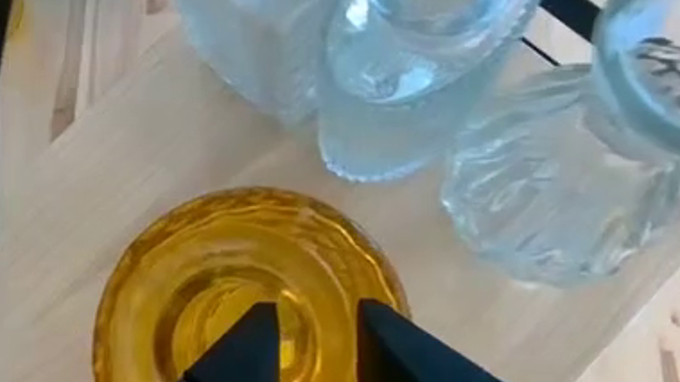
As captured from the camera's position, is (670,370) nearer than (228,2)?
No

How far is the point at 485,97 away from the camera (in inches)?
6.35

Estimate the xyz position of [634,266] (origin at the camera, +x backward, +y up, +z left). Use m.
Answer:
(-0.211, -0.026, -0.099)

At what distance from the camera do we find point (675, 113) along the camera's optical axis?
108 mm

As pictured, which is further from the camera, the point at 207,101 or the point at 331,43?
the point at 207,101

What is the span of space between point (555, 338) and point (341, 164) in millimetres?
92

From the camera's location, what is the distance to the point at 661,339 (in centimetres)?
34.6

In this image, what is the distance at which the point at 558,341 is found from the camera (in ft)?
0.663

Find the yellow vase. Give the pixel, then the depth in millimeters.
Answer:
(196, 284), 118 millimeters

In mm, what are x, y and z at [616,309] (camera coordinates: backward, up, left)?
(-206, -40, -91)

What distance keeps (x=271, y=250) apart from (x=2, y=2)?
0.068 metres

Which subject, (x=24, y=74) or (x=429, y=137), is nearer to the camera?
(x=429, y=137)

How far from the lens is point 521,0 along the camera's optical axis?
0.500 ft

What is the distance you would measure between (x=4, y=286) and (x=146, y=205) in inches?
2.42

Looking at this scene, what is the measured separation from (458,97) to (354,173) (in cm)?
6.2

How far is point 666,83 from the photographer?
0.362 ft

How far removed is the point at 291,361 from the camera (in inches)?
4.37

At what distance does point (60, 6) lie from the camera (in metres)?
0.398
